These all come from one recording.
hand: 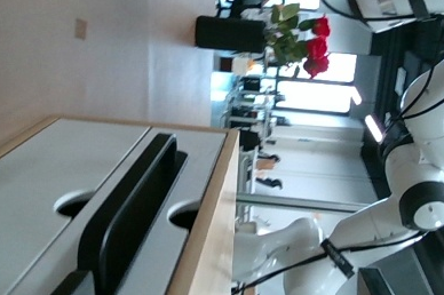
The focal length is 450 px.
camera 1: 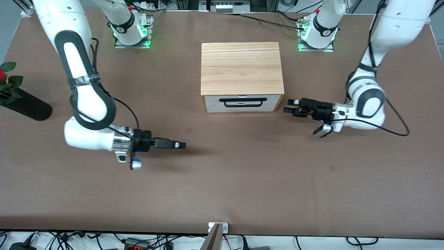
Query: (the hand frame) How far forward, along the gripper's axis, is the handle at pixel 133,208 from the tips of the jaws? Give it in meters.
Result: around 0.109 m
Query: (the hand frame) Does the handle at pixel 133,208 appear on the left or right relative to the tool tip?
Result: left
